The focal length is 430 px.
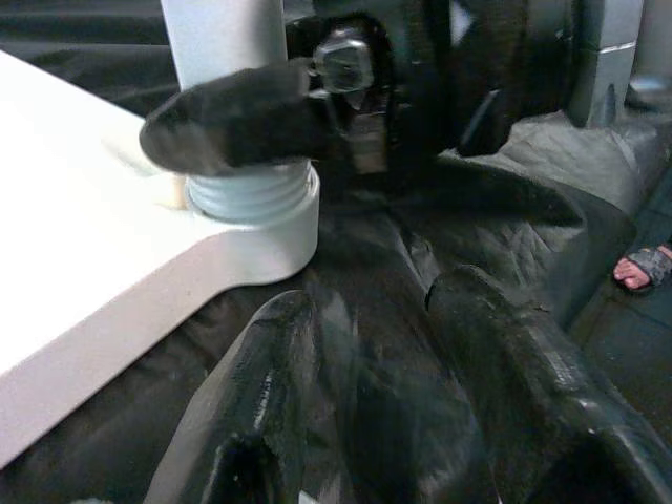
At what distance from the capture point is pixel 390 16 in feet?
0.323

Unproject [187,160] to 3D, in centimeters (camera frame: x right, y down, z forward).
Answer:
(-4.2, -2.5, 11.7)

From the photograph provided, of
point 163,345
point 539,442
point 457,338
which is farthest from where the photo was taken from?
point 163,345

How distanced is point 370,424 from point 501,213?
105 mm

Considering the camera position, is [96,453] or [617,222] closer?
[96,453]

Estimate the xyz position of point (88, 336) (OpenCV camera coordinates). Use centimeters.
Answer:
(-6.5, 2.2, 11.0)

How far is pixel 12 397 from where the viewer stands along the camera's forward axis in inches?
3.93

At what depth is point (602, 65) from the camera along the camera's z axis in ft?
0.325

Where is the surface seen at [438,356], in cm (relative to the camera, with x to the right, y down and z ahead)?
(3.0, 3.2, 13.0)

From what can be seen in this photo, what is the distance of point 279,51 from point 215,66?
1.7cm

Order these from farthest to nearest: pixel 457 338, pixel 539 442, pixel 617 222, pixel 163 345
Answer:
1. pixel 617 222
2. pixel 163 345
3. pixel 457 338
4. pixel 539 442

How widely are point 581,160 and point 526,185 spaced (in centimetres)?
4.2

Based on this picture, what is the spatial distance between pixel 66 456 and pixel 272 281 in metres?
0.074

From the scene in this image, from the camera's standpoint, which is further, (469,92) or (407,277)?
(407,277)

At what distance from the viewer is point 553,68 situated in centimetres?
10.2

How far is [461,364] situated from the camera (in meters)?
0.088

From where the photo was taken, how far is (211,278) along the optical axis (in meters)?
0.136

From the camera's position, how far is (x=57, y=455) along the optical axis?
10.7 cm

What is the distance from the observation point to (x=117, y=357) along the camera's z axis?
0.120 metres

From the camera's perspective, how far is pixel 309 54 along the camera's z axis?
0.401 ft

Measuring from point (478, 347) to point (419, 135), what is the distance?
0.191 ft

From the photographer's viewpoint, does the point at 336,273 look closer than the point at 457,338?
No
